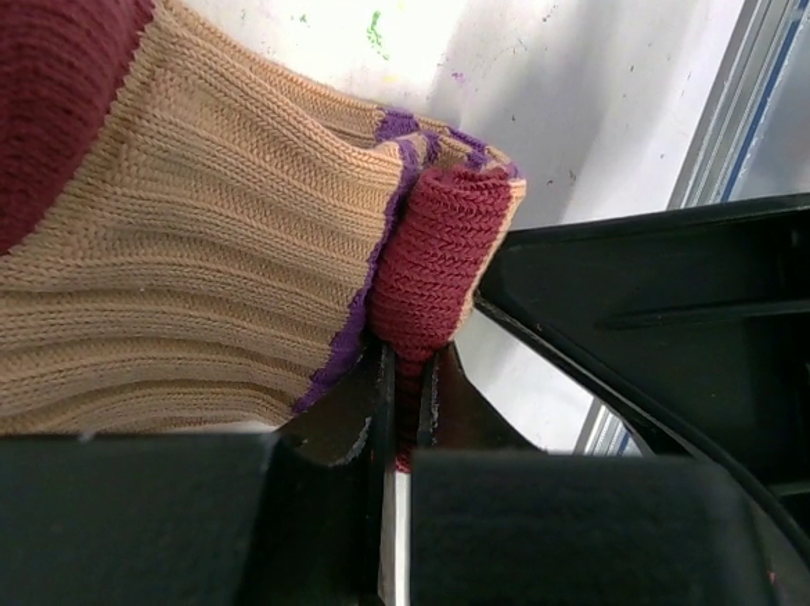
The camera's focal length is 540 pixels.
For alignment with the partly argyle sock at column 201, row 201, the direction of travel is left.
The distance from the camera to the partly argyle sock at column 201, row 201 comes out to 0.097 m.
